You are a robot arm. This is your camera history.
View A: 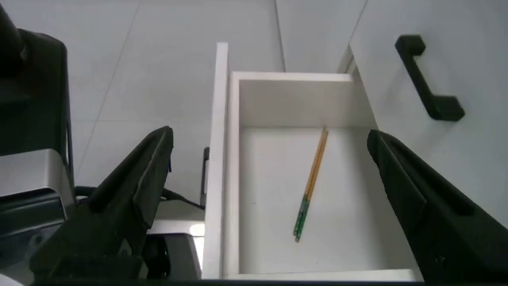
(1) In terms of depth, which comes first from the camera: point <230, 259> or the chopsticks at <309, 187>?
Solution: point <230, 259>
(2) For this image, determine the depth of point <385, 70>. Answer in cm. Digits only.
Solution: 30.2
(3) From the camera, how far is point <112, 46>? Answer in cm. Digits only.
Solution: 122.1
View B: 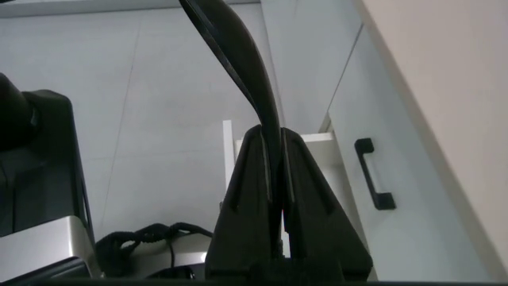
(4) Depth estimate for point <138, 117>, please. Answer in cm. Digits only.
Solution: 122.2
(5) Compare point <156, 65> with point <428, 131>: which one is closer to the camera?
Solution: point <428, 131>
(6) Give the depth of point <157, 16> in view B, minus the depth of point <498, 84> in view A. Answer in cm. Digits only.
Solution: 140.8
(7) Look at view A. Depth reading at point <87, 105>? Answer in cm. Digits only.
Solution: 104.5
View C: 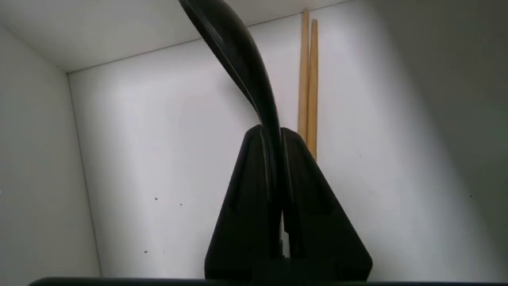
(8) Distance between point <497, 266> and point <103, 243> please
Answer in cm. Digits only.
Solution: 24.2
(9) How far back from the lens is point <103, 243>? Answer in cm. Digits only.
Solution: 15.5
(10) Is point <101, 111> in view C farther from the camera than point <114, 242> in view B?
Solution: Nope
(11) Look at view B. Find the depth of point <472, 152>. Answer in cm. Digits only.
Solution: 23.5
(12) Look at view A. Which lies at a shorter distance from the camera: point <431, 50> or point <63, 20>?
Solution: point <431, 50>
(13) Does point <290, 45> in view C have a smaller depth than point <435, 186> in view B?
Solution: Yep
